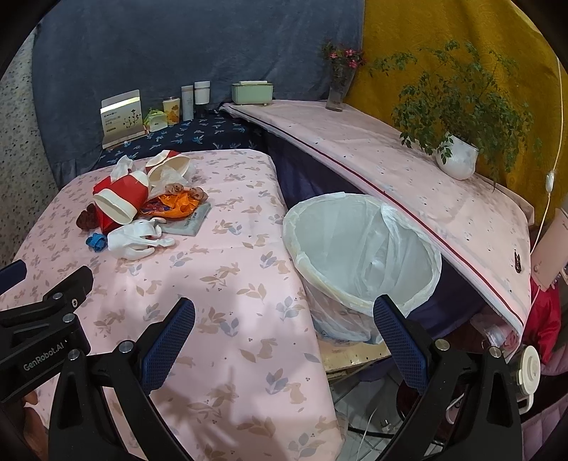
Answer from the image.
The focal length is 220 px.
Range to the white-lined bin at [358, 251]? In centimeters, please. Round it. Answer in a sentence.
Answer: Seen from the camera, the white-lined bin at [358, 251] lies at a depth of 47 cm.
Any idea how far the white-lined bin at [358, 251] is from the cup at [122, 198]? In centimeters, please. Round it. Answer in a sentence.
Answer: The straight-line distance between the white-lined bin at [358, 251] and the cup at [122, 198] is 47 cm.
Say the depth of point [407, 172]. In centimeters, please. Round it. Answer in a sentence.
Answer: In this image, the depth of point [407, 172] is roughly 51 cm.
